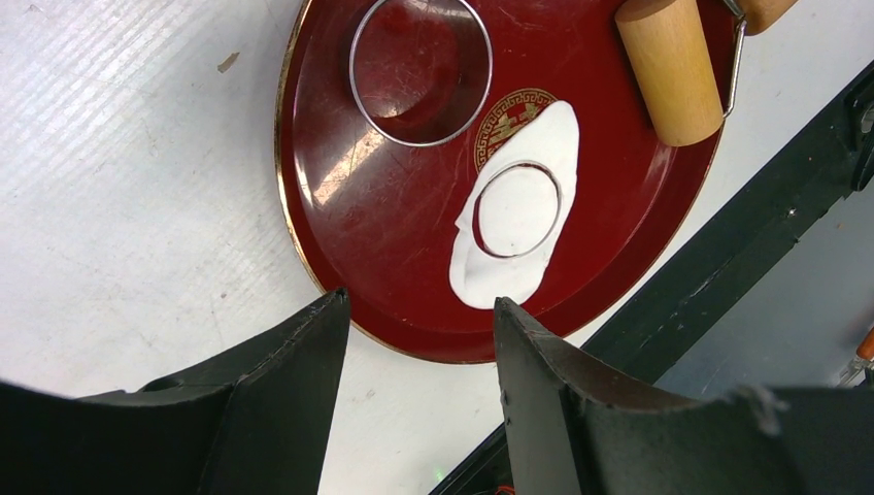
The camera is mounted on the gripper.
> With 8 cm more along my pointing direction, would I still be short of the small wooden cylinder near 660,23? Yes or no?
yes
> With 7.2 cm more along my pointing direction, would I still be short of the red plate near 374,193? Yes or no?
yes
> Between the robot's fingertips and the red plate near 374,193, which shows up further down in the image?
the robot's fingertips
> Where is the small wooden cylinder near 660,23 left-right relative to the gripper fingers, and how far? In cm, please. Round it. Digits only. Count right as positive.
13
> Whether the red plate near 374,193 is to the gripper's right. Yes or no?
no
